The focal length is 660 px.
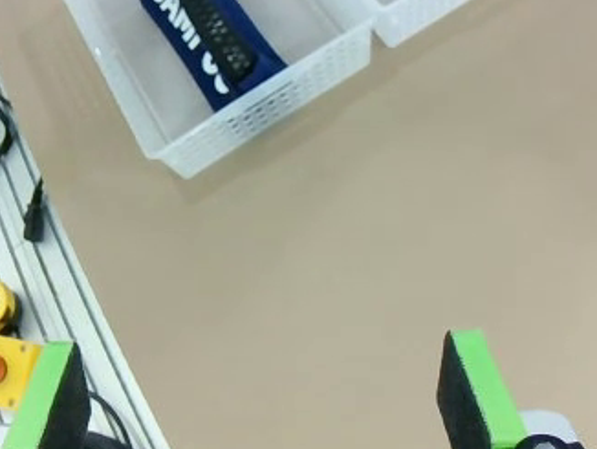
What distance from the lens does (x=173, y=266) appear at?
0.544m

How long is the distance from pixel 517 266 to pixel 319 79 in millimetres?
218

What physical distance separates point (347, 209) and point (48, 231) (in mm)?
385

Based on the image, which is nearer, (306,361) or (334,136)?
(306,361)

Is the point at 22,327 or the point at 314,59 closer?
the point at 314,59

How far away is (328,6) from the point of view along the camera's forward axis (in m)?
0.583

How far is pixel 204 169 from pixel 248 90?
83 mm

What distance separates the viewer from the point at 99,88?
0.617 metres

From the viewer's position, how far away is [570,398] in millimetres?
453

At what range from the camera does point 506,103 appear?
0.534 m

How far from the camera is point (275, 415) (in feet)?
1.611

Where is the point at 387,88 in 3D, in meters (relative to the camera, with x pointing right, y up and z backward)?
(0.077, 0.115, -0.559)

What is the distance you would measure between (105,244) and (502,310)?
13.12 inches

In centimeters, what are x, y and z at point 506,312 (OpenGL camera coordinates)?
(15.6, -6.7, -48.3)

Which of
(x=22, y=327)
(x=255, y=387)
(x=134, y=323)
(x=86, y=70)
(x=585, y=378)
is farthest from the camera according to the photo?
(x=22, y=327)

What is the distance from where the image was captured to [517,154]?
51.9 centimetres

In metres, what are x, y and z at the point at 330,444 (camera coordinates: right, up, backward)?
(0.025, -0.163, -0.476)

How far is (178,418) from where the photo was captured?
503mm

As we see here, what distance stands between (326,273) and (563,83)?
0.257m

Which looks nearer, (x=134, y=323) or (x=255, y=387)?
(x=255, y=387)

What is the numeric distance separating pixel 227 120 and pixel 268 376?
0.652 feet

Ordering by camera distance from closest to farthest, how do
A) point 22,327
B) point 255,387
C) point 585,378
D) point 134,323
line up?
point 585,378 < point 255,387 < point 134,323 < point 22,327

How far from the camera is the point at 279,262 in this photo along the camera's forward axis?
0.529 metres
